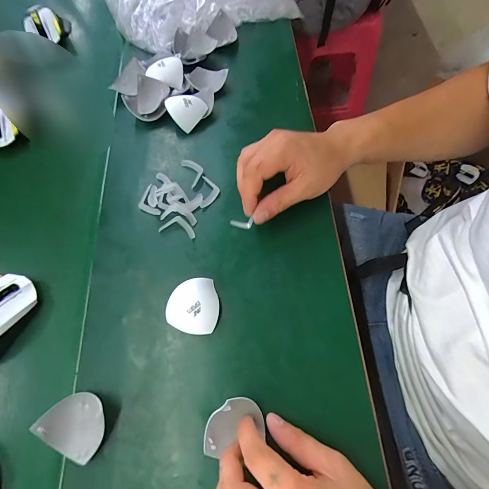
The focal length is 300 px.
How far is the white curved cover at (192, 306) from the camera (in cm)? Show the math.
Endpoints: (193, 278), (193, 335)
Physical size ≈ 6.2 cm
Size in pixels = 335 - 278 = 57 px
Depth = focal length × physical size / size in pixels = 300 × 6.2 / 57 = 32.6 cm
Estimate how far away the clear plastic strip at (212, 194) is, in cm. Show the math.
Endpoints: (205, 175), (202, 209)
Physical size ≈ 4.4 cm
Size in pixels = √((205 - 202)² + (209 - 175)²) = 34 px
Depth = focal length × physical size / size in pixels = 300 × 4.4 / 34 = 38.8 cm
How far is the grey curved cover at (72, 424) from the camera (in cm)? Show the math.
Endpoints: (97, 396), (55, 450)
Physical size ≈ 6.6 cm
Size in pixels = √((97 - 55)² + (450 - 396)²) = 68 px
Depth = focal length × physical size / size in pixels = 300 × 6.6 / 68 = 29.1 cm
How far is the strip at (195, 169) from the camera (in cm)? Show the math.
Endpoints: (182, 160), (194, 188)
Physical size ≈ 4.2 cm
Size in pixels = √((194 - 182)² + (188 - 160)²) = 30 px
Depth = focal length × physical size / size in pixels = 300 × 4.2 / 30 = 42.0 cm
